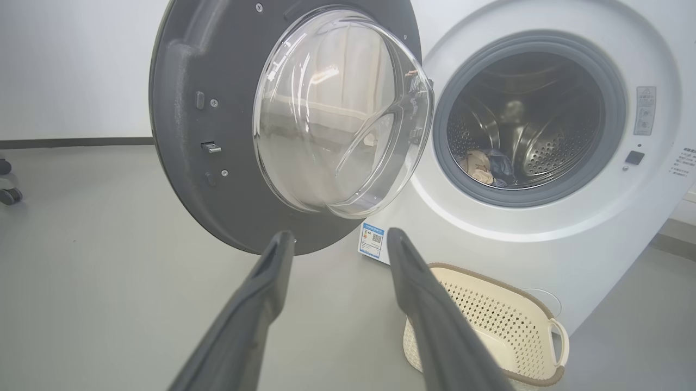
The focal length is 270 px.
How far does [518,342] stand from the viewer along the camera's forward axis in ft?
1.872

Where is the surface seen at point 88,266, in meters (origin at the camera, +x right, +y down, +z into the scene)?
(-0.729, 0.217, 0.716)

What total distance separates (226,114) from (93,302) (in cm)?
70.9

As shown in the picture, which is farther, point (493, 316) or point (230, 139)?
point (493, 316)

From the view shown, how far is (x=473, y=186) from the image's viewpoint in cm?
58.9

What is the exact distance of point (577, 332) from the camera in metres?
0.627

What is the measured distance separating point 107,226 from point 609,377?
1.447 metres

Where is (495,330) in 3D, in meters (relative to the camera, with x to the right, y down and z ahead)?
(0.339, 0.325, 0.603)

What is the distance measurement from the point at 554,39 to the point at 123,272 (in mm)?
1098

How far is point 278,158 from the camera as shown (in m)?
0.302

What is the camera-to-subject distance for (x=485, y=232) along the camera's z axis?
1.954 ft

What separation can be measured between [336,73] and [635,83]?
467 mm

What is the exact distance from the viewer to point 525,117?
2.428ft

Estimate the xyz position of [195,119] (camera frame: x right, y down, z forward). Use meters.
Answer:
(-0.141, -0.066, 0.244)

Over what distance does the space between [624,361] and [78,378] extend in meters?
1.148

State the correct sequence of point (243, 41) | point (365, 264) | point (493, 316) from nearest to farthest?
point (243, 41) → point (493, 316) → point (365, 264)

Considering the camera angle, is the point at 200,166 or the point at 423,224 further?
the point at 423,224

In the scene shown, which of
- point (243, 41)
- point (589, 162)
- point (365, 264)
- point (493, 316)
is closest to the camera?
point (243, 41)

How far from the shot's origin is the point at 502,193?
0.572 meters

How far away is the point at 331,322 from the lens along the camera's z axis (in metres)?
0.623

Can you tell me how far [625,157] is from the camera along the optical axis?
428 mm

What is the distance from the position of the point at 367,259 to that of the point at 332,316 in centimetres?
22.4
